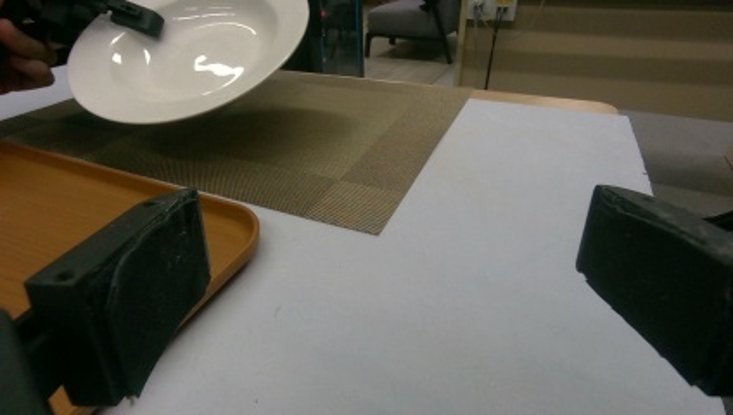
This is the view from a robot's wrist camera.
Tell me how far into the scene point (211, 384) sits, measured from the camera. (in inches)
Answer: I'd estimate 5.9 inches.
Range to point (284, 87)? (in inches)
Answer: 19.0 inches from the camera.
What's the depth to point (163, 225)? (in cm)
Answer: Roughly 7.0 centimetres.
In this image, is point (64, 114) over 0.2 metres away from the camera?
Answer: Yes
